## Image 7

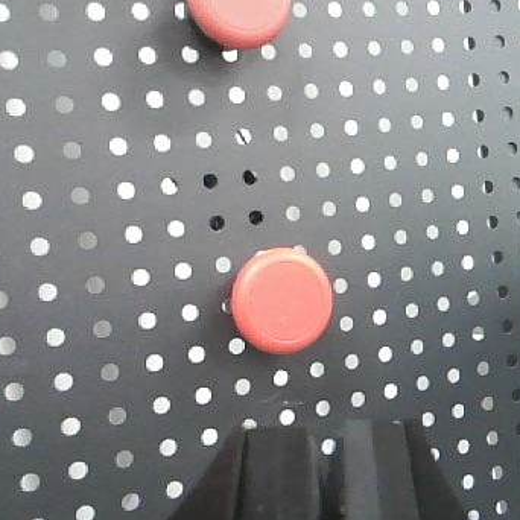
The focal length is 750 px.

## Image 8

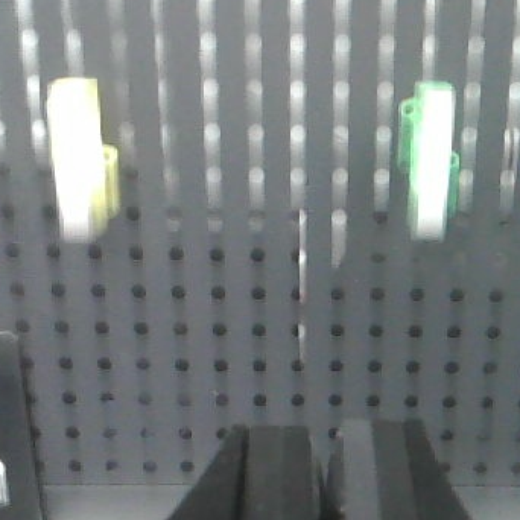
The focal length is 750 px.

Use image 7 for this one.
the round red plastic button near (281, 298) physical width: 39 millimeters
